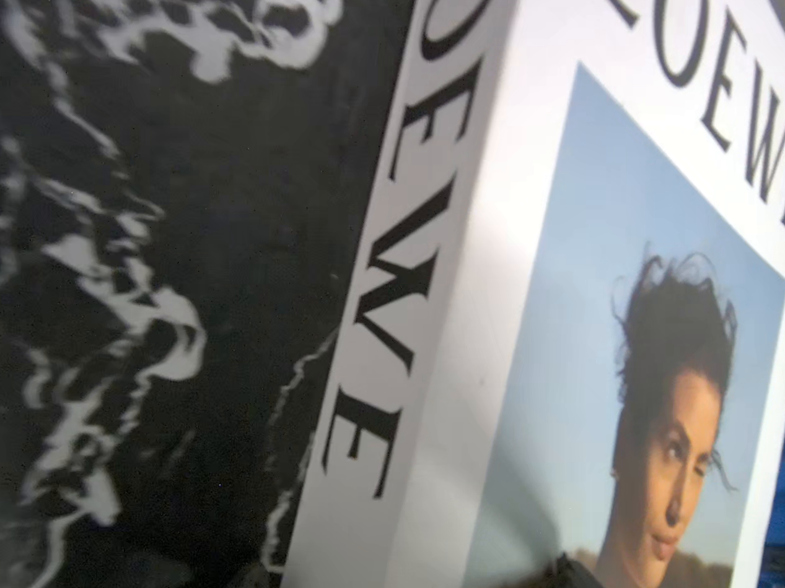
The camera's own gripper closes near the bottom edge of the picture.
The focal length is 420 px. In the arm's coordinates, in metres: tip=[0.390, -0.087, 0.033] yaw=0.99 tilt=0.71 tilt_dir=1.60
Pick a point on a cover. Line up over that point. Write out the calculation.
Cover: pixel (592, 346)
Where the gripper would land: (418, 584)
Error right in the image ≈ 0.036 m
Error up in the image ≈ 0.050 m
Image right, in the arm's axes = (cos(yaw), sin(yaw)) = (cos(0.99), sin(0.99)) = (0.549, 0.836)
Image up, in the arm's axes = (-sin(yaw), cos(yaw)) = (-0.836, 0.549)
Move = error right * image right + error up * image up = 0.036 * (0.549, 0.836) + 0.050 * (-0.836, 0.549) = (-0.022, 0.058) m
New position = tip + move = (0.390, -0.087) + (-0.022, 0.058) = (0.368, -0.029) m
Length of the move = sqrt((-0.022)^2 + 0.058^2) = 0.062 m
Lined up to begin with (within 0.02 m)? 0.062 >= 0.02, so no
